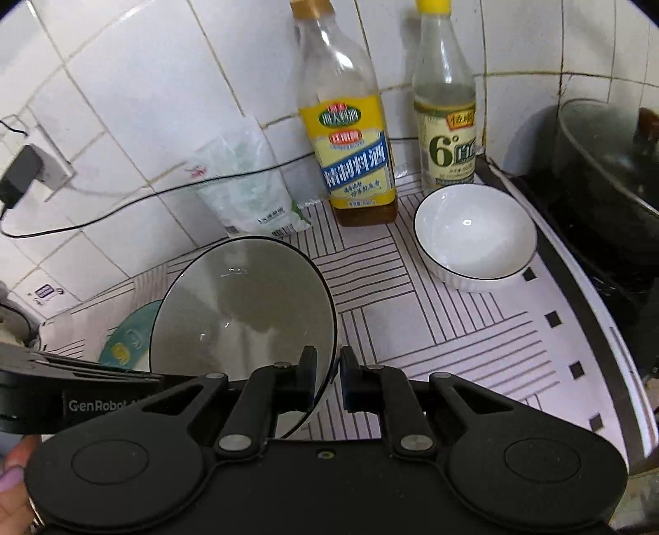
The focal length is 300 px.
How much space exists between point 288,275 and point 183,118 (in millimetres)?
264

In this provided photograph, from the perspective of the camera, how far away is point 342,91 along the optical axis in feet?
0.767

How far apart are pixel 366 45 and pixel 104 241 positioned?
0.454m

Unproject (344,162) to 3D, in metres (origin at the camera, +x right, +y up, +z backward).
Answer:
(0.020, 0.123, -0.293)

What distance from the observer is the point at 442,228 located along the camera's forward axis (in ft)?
0.975

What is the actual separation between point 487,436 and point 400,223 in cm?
32.5

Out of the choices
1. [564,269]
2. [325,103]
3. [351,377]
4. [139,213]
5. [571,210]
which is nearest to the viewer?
[351,377]

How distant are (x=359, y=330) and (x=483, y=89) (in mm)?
352

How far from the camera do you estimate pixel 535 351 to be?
0.762 ft

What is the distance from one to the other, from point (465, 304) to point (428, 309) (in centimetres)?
3.8

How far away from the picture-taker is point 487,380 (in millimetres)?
234

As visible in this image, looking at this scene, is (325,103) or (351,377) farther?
(325,103)

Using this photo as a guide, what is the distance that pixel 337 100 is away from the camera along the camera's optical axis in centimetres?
23.5

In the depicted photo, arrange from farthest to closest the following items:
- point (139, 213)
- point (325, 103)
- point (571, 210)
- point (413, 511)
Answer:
point (139, 213)
point (571, 210)
point (325, 103)
point (413, 511)

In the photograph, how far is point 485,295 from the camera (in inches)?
10.93

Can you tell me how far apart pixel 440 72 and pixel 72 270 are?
24.26 inches

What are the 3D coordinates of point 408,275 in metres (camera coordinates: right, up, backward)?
(0.088, 0.009, -0.316)

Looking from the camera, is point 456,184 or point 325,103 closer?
point 325,103

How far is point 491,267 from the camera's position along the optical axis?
0.955 ft

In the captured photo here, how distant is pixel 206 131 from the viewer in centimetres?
30.5

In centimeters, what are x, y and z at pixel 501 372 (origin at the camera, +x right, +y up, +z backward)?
(15.8, -7.9, -23.3)

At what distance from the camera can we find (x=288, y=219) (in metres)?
0.365
